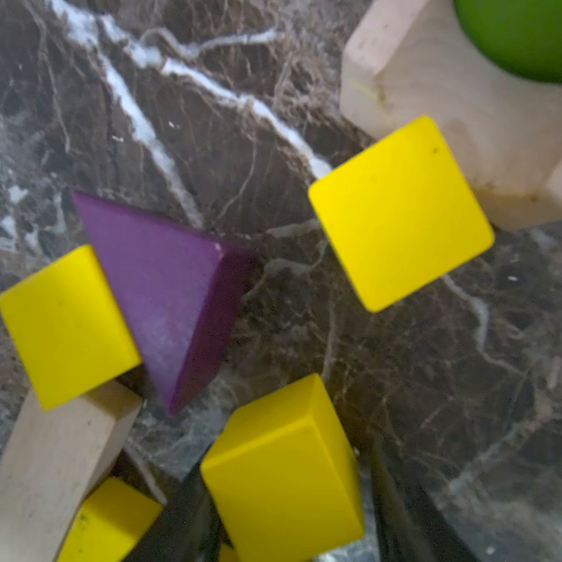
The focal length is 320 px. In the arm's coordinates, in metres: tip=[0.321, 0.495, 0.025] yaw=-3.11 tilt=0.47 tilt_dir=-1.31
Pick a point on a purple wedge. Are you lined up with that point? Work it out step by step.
Purple wedge: pixel (162, 296)
Going straight down, the gripper lands at: (299, 458)
Gap right in the picture ≈ -0.031 m
Gap up in the picture ≈ 0.046 m
Picture right, in the arm's axes = (cos(yaw), sin(yaw)) = (cos(-3.11), sin(-3.11)) = (-1.000, -0.032)
Picture up, in the arm's axes = (-sin(yaw), cos(yaw)) = (0.032, -1.000)
Move = gap right * picture right + gap up * picture up = -0.031 * (-1.000, -0.032) + 0.046 * (0.032, -1.000) = (0.032, -0.045) m
New position = tip + move = (0.321, 0.495) + (0.032, -0.045) = (0.353, 0.450) m
Distance to move = sqrt(0.032^2 + (-0.045)^2) = 0.055 m
Lined up (within 0.02 m)? 0.055 >= 0.02, so no
